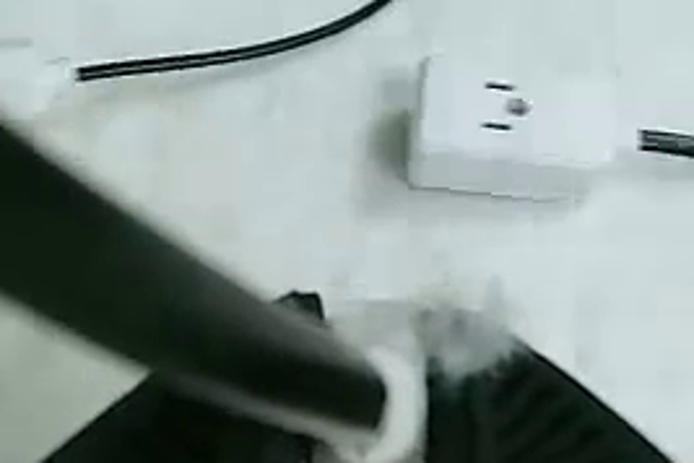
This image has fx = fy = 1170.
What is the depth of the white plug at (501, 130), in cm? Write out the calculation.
Actual size ≈ 5.0 cm
Edges: (413, 119), (617, 146)
Apparent size = √((617 − 413)² + (146 − 119)²) = 206 px
Distance from the camera = focal length × actual size ÷ apparent size = 1170 × 5.0 ÷ 206 = 28.4 cm
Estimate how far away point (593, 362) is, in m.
0.272
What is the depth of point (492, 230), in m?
0.290
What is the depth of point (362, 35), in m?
0.322
